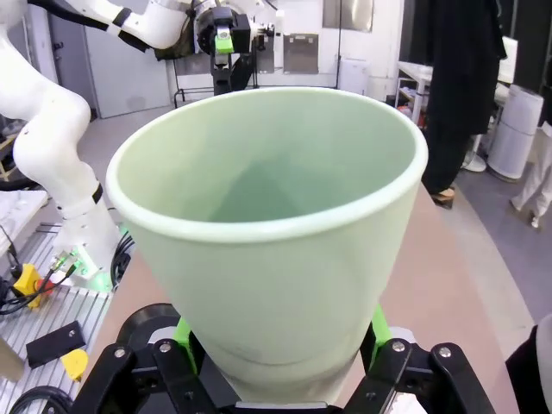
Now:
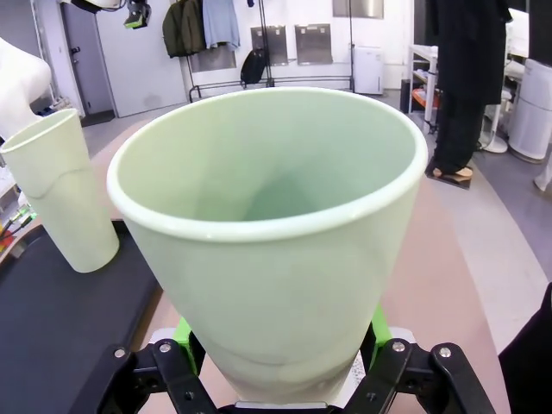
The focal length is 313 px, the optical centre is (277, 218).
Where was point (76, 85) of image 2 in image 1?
[57, 83]
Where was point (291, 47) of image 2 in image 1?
[278, 55]
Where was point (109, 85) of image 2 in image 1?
[93, 85]
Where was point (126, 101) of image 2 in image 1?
[109, 102]
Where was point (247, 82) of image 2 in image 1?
[234, 88]
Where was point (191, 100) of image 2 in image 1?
[175, 103]
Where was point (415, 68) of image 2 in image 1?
[401, 85]
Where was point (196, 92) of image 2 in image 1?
[180, 96]
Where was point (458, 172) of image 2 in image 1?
[441, 193]
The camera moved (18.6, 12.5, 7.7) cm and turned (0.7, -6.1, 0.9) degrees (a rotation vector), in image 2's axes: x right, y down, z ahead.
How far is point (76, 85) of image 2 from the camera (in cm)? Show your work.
Match in image 1: (57, 83)
Lens distortion: too large to triangulate
Depth ≈ 373.8 cm
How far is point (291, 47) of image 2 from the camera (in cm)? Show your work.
Match in image 1: (278, 55)
Lens distortion: too large to triangulate
Depth ≈ 331.1 cm
